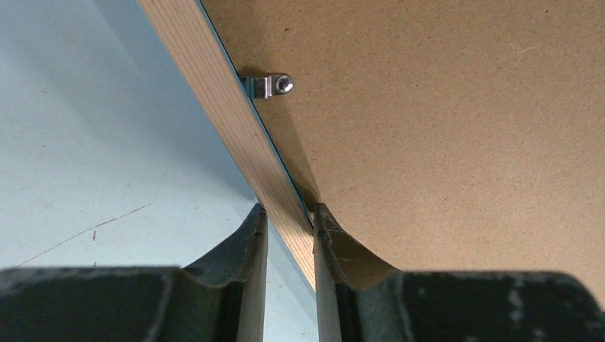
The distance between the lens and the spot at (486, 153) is 15.9 centimeters.
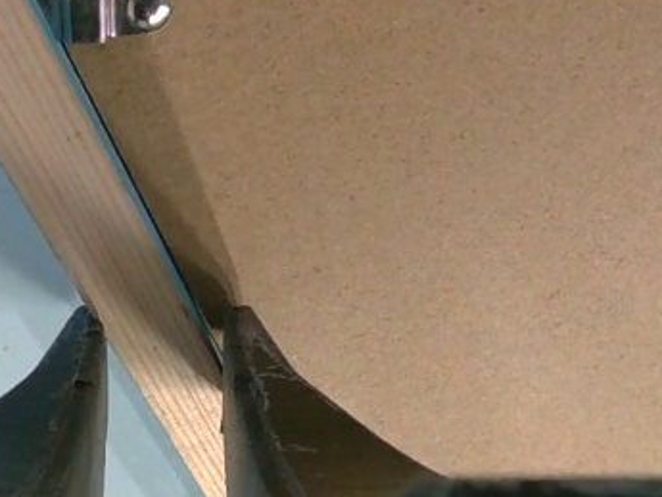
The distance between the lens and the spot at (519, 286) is 17.5 centimeters.
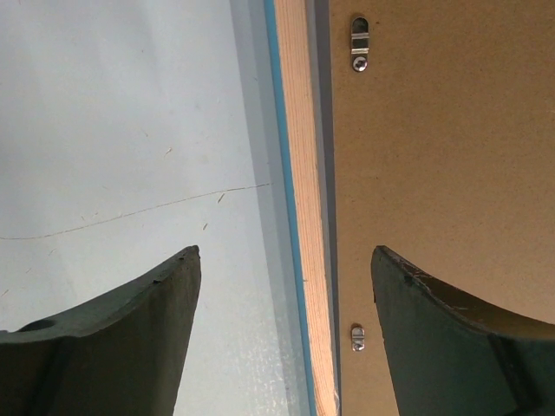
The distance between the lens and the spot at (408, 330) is 10.2 centimeters.
